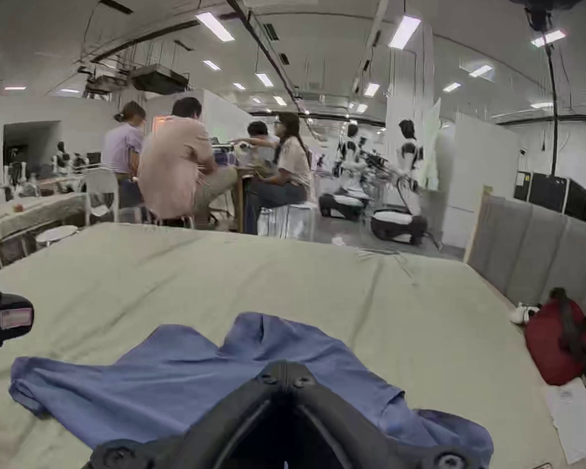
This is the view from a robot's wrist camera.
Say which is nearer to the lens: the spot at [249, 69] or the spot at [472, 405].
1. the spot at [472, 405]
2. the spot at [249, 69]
1
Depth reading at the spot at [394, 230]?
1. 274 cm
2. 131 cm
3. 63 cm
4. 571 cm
1
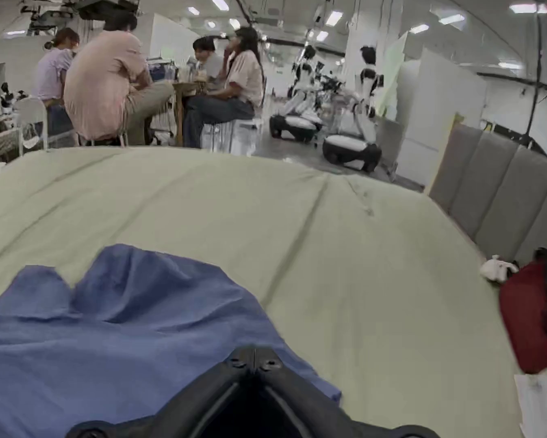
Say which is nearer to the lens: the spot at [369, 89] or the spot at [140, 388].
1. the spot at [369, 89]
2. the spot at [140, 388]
2
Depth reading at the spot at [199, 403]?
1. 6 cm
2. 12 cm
1
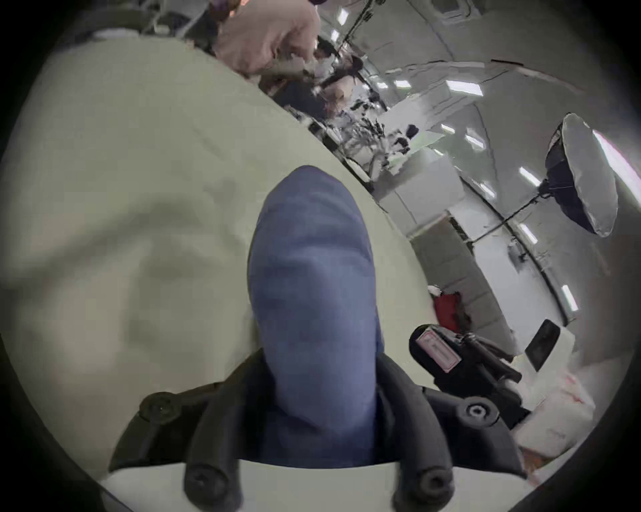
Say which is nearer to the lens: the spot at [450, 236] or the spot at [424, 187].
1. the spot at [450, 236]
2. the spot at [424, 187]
1
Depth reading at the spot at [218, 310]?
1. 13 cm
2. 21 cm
1
